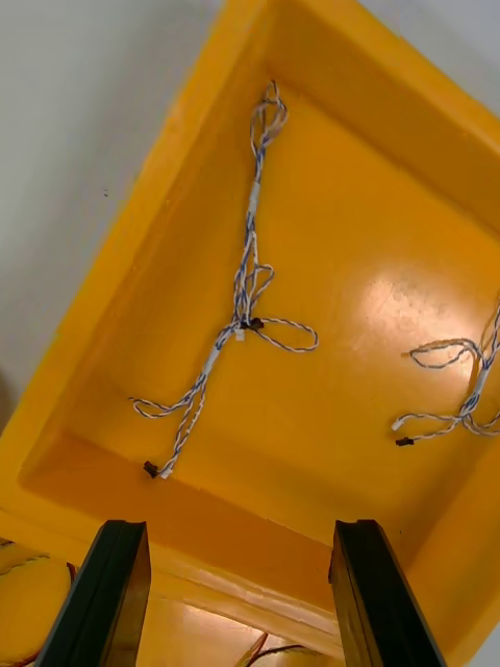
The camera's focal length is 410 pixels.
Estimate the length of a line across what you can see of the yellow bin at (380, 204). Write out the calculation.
Physical size ~ 32.6 cm
Edge pixels: (220, 612), (419, 56)
Apparent size = sqrt((419 - 220)**2 + (612 - 56)**2) = 591 px
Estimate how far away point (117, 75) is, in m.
0.241
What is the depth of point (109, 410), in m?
0.280
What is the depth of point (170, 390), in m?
0.283
